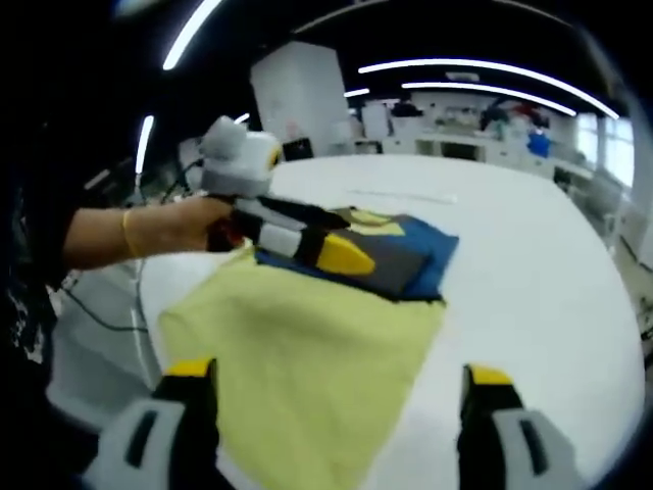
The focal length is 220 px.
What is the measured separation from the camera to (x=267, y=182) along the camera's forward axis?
192 mm

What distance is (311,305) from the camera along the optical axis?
0.816 feet

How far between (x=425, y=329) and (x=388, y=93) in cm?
583.6

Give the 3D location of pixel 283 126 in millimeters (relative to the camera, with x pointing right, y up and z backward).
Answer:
(-748, 1988, -2555)

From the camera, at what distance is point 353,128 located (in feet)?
7.589

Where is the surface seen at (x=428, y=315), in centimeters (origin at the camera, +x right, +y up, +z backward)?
(9.6, -5.4, -20.3)

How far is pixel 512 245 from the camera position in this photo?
0.867 ft

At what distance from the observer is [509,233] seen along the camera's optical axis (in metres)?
0.293

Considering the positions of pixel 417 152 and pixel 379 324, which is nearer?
pixel 379 324

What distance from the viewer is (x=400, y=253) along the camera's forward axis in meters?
0.290

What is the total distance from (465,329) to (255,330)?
230 millimetres

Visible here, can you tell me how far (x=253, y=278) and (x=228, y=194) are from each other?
0.563 ft

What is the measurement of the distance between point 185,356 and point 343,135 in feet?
9.412

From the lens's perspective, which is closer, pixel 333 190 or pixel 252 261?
pixel 252 261

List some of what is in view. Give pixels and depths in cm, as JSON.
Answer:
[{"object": "garment", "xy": [414, 255], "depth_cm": 27.9}, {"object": "yellow sheet", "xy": [307, 377], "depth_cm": 17.4}]

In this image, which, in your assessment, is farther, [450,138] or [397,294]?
[450,138]

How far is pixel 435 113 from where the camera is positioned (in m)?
4.315

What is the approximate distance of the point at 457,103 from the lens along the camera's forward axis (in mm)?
3859
